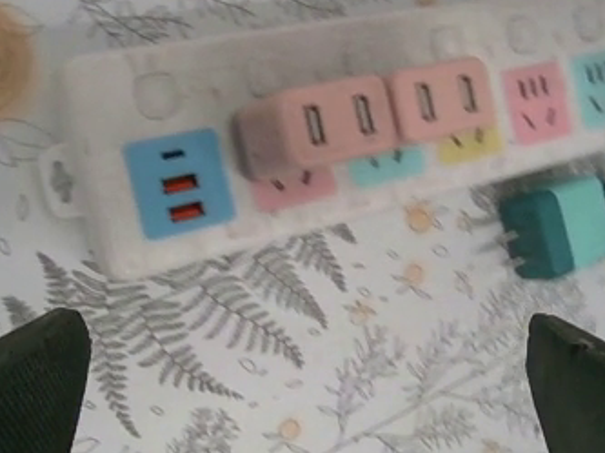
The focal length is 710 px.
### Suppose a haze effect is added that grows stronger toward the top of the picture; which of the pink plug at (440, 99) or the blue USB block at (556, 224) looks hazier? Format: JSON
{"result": "the pink plug"}

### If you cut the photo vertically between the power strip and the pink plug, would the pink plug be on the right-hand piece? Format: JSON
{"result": "no"}

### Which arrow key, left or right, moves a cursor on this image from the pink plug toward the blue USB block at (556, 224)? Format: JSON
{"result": "right"}

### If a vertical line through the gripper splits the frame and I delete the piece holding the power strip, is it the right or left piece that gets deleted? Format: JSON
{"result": "right"}

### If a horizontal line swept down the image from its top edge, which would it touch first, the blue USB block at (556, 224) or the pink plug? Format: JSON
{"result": "the pink plug"}

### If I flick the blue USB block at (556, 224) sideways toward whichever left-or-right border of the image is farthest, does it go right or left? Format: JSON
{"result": "left"}

